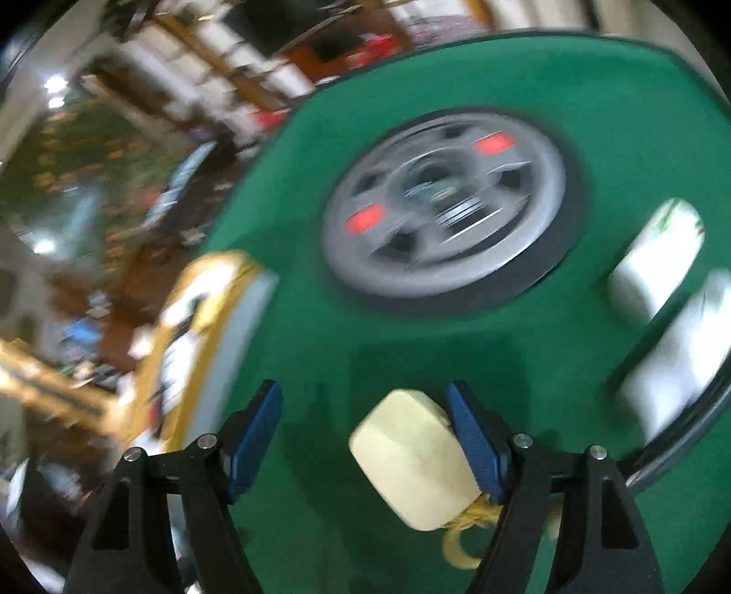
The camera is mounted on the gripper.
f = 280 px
(1) Is point (323, 329) farther from the camera than point (525, 258), or is it the other way around?
Solution: point (323, 329)
(2) Q: distance between point (314, 150) and point (525, 258) (inches)?
Solution: 12.7in
(3) Estimate depth: point (412, 278). Give it in inches.
Solution: 6.7in
(4) How far back from the lens is point (208, 440) (inches)?
Solution: 2.8in
(5) Is point (279, 343) or point (314, 150) the nearer one?
Solution: point (279, 343)
(6) Please report the distance between the lens and point (325, 415). Give it in inches.
Solution: 6.4in
(7) If I drew a straight line from point (412, 278) to point (323, 329), how long would it be (inches)?
Solution: 2.8in
